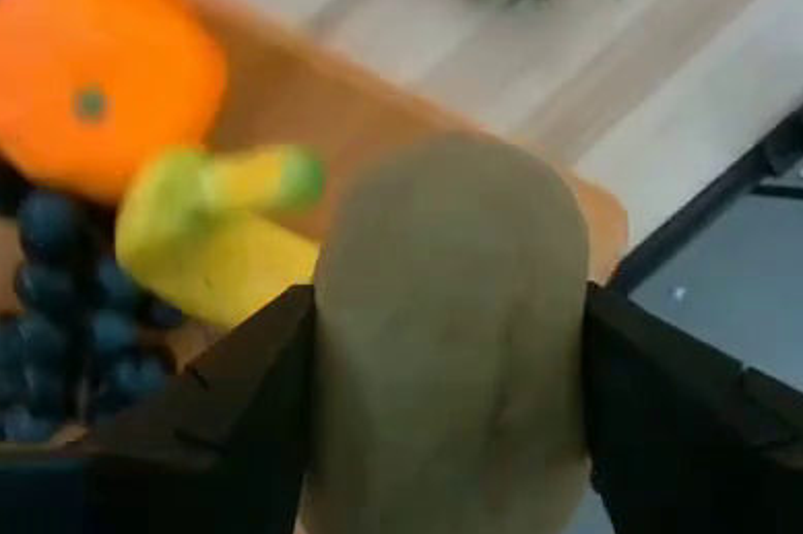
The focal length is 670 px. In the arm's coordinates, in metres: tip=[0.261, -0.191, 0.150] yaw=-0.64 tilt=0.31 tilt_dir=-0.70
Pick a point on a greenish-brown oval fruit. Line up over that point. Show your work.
Greenish-brown oval fruit: at (446, 475)
Spot straight below the gripper: (447, 308)
Gap right in the image ≈ -0.010 m
Gap up in the image ≈ -0.010 m
Image right, in the arm's axes = (cos(yaw), sin(yaw)) = (cos(-0.64), sin(-0.64)) = (0.802, -0.597)
Image up, in the arm's axes = (-sin(yaw), cos(yaw)) = (0.597, 0.802)
Move = gap right × image right + gap up × image up = -0.010 × (0.802, -0.597) + (-0.010) × (0.597, 0.802) = (-0.014, -0.002) m
Goal = tip + move = (0.261, -0.191) + (-0.014, -0.002) = (0.247, -0.193) m
Distance to move = √((-0.014)² + (-0.002)²) = 0.014 m
Lined up before moving (within 0.02 m)? 0.014 < 0.02, so yes
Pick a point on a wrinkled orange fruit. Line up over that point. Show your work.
Wrinkled orange fruit: at (98, 71)
Spot straight below the gripper: (447, 308)
Gap right in the image ≈ -0.059 m
Gap up in the image ≈ 0.022 m
Image right, in the arm's axes = (cos(yaw), sin(yaw)) = (cos(-0.64), sin(-0.64)) = (0.802, -0.597)
Image up, in the arm's axes = (-sin(yaw), cos(yaw)) = (0.597, 0.802)
Move = gap right × image right + gap up × image up = -0.059 × (0.802, -0.597) + 0.022 × (0.597, 0.802) = (-0.034, 0.053) m
Goal = tip + move = (0.261, -0.191) + (-0.034, 0.053) = (0.227, -0.138) m
Distance to move = √((-0.034)² + 0.053²) = 0.063 m
Lined up before moving (within 0.02 m)? 0.063 ≥ 0.02, so no
